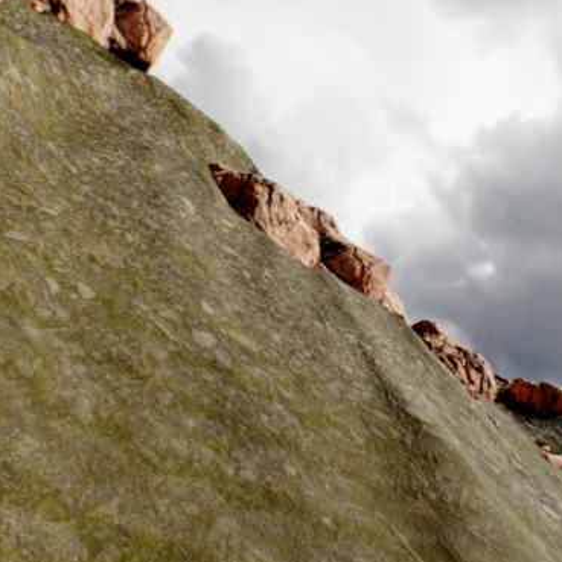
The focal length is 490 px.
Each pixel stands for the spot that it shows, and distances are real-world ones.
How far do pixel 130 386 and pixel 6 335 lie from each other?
4133 millimetres

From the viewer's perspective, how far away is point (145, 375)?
19.2 metres

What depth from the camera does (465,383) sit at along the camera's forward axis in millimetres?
49253

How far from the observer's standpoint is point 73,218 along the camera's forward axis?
2597cm

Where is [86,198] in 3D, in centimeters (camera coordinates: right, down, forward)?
(-1089, -488, 2876)

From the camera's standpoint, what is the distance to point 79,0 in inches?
2406

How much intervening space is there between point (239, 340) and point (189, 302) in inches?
128

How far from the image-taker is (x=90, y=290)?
21926 mm

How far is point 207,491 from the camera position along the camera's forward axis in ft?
51.8

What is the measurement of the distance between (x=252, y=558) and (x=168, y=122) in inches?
2173

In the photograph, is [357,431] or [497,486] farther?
[497,486]

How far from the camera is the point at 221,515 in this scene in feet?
49.7

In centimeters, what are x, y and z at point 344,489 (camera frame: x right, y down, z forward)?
(250, 750, 1915)

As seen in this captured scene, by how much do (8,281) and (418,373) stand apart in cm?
2936

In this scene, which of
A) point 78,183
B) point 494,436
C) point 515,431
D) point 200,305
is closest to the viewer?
point 200,305

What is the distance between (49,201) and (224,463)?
16.1 meters

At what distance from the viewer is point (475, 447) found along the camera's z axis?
31.9 meters

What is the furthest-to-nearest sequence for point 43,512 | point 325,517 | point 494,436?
point 494,436 → point 325,517 → point 43,512

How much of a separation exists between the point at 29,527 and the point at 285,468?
8759 millimetres

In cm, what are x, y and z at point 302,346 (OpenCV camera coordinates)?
(147, 375, 3048)

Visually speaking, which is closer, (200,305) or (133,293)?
(133,293)

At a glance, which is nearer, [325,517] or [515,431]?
[325,517]

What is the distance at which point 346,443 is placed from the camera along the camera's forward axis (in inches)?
888
